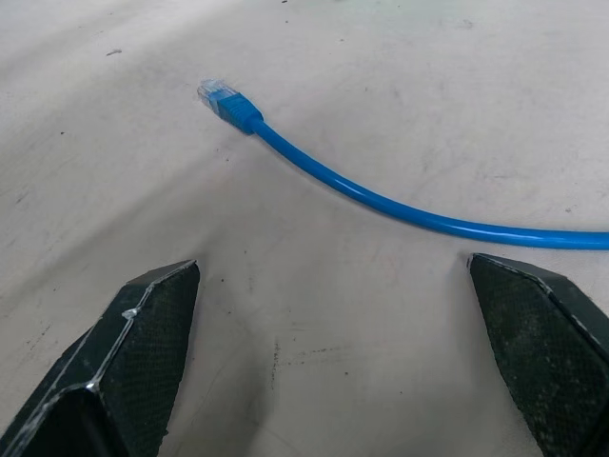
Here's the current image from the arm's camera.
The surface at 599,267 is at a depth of 98 mm.
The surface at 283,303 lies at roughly 101 mm from the camera.
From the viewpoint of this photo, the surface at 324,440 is 81 mm away.
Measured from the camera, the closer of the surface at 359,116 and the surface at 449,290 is the surface at 449,290.
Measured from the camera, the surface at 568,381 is 65 mm away.
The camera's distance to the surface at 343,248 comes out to 109 mm.
